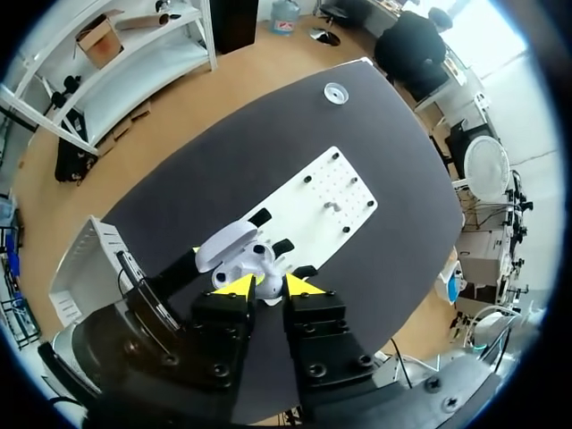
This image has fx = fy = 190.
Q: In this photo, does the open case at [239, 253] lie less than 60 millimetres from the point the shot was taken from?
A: Nope
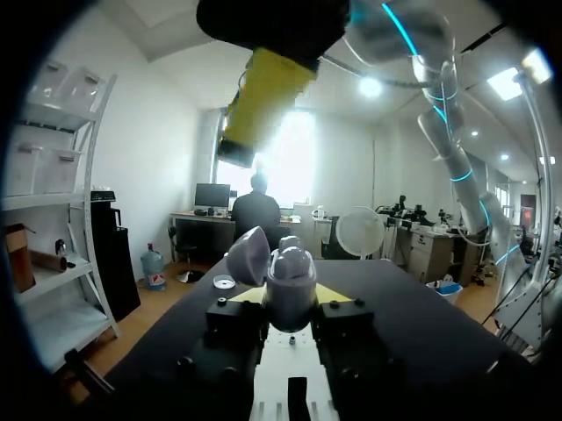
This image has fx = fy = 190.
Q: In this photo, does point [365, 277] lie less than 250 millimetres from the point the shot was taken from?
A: Nope
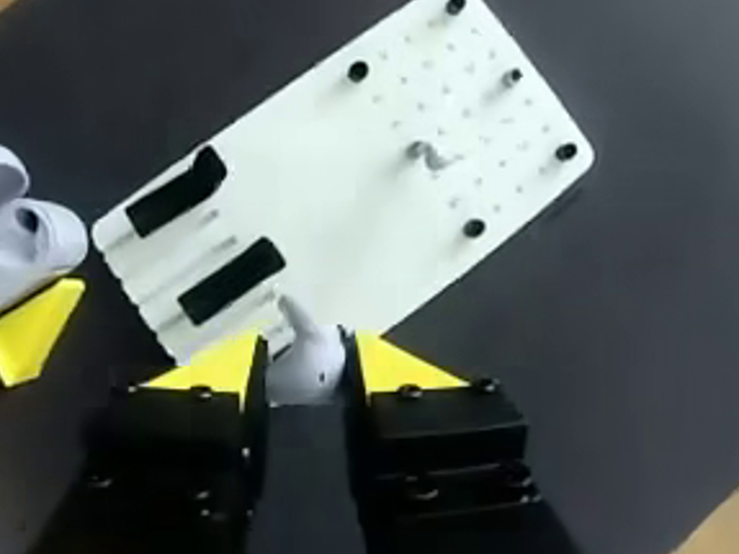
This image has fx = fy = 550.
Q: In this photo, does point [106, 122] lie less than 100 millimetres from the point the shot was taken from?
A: Nope
